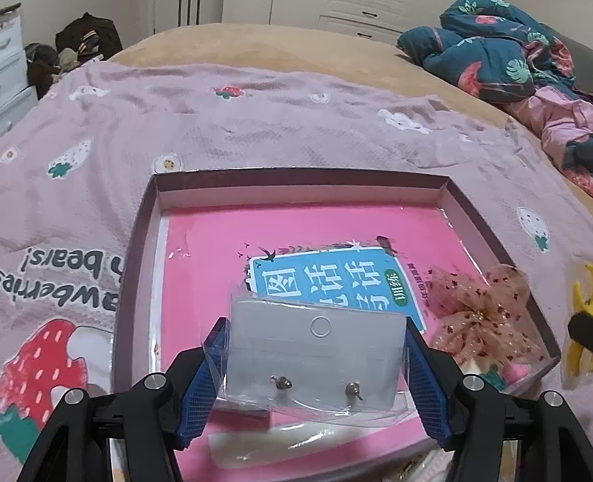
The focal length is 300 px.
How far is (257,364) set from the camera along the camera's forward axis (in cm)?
9.4

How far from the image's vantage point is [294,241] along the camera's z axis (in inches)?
9.69

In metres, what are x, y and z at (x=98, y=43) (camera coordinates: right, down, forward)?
(-1.306, -1.289, 1.278)

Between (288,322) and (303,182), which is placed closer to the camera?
(288,322)

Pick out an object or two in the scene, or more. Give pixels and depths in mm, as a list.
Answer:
- sequinned pink bow (482, 315): 191 mm
- shallow box (299, 181): 264 mm
- pink strawberry-print quilt (266, 107): 396 mm
- pink book (225, 262): 222 mm

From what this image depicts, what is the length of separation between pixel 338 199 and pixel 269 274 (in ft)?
0.361

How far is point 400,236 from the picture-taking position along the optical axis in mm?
270

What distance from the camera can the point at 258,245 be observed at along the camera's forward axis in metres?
0.237

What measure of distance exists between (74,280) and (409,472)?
0.858 ft

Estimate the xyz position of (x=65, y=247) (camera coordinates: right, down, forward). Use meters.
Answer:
(-0.200, 0.004, 0.200)

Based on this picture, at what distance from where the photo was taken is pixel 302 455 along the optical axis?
13.5cm

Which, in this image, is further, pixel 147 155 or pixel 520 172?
pixel 520 172

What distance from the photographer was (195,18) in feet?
7.325

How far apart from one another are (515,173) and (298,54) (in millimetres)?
672

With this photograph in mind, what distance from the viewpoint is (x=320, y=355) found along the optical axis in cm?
9.5

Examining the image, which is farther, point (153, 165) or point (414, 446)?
point (153, 165)

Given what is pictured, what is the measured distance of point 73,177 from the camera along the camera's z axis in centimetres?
25.4

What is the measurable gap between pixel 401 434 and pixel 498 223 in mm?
276
